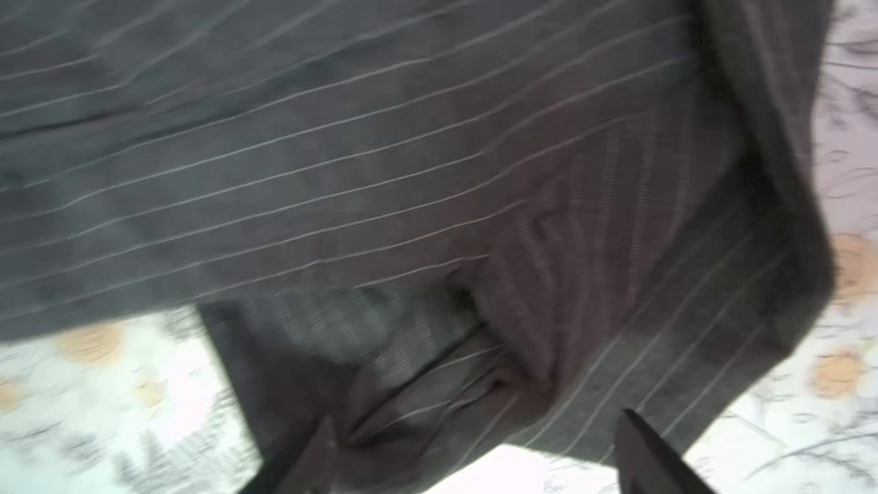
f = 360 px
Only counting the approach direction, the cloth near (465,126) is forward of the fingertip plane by 3 in.
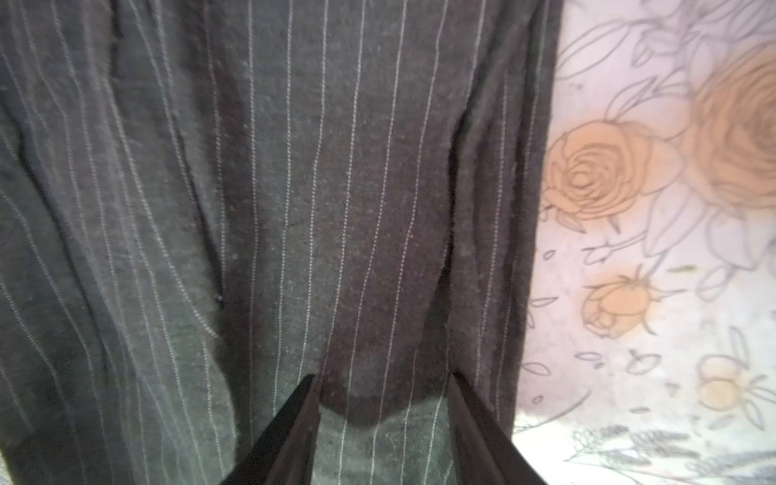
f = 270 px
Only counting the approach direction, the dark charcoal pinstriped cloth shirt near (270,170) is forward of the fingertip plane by 1 in.
